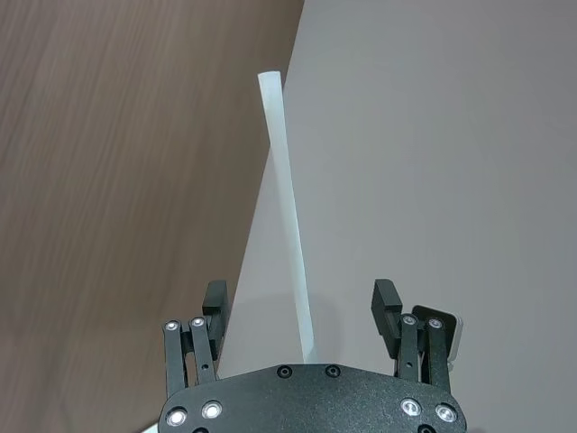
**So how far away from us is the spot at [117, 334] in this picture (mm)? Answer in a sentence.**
The range from the camera to the spot at [117, 334] is 466 millimeters.

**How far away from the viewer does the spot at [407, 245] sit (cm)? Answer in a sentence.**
In camera coordinates, the spot at [407, 245] has a depth of 71.0 centimeters.

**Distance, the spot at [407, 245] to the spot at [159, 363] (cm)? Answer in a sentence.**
A string stretched from the spot at [407, 245] to the spot at [159, 363] would measure 50.3 centimeters.

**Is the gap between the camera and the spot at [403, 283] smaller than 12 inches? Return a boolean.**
False

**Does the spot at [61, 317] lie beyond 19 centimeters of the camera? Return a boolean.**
True

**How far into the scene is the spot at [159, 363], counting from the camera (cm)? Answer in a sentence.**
The camera sees the spot at [159, 363] at a depth of 57.8 centimeters.

